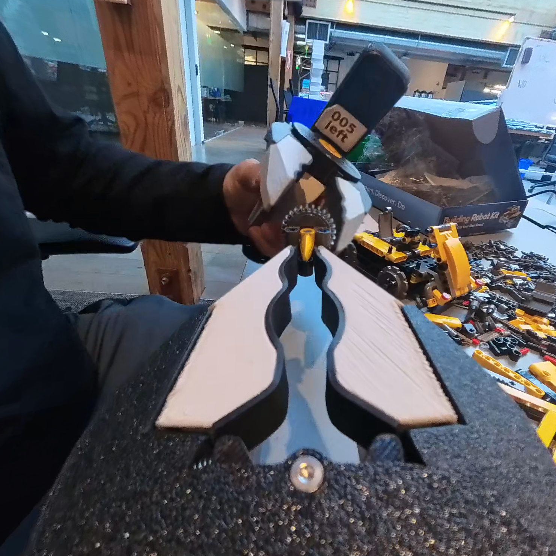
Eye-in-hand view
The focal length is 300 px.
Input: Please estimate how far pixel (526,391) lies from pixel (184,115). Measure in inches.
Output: Roughly 48.8 in.
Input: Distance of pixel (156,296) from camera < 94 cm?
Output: Yes.
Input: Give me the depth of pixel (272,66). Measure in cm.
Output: Roughly 493.9 cm.
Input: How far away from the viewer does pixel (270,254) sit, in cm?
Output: Roughly 27.5 cm.
